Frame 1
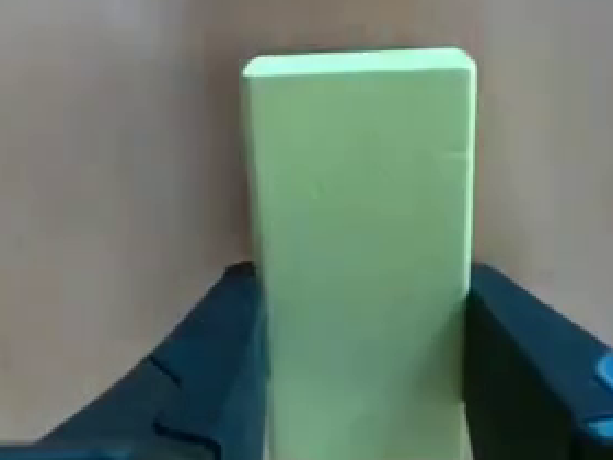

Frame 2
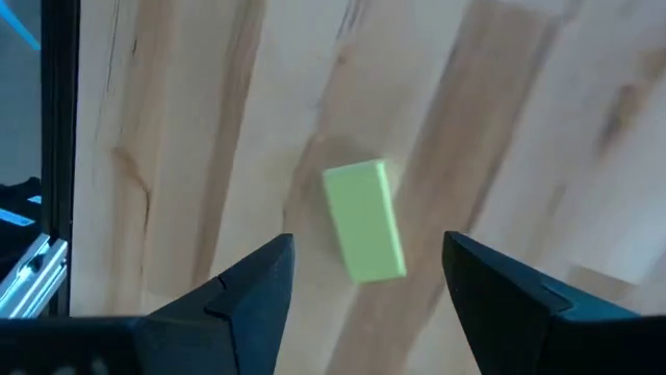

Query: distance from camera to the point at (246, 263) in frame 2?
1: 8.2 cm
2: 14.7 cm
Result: 1
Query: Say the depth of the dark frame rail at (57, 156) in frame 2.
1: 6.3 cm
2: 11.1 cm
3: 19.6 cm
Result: 3
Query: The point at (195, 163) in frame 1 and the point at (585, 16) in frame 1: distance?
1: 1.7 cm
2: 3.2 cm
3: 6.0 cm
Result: 3
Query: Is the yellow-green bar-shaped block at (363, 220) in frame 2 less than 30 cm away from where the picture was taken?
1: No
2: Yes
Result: 2
